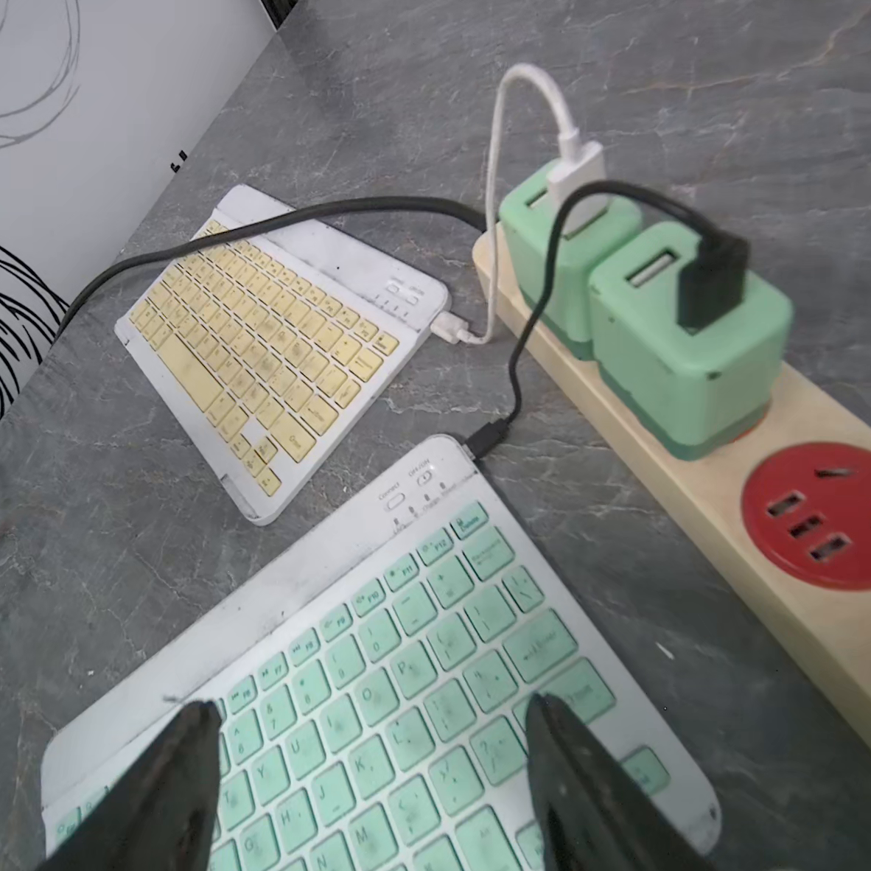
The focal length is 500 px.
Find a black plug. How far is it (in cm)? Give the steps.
Location: (713, 278)
Edges: (703, 328), (719, 232)
Size in the image = √((719 − 703)² + (328 − 232)²) = 97 px
Physical size ≈ 1.9 cm
Depth = focal length × physical size ÷ size in the image = 500 × 1.9 ÷ 97 = 9.8 cm
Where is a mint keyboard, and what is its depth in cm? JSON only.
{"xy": [374, 753], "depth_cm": 17.5}
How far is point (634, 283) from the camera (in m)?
0.12
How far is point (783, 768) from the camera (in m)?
0.13
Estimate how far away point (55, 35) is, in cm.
43.6
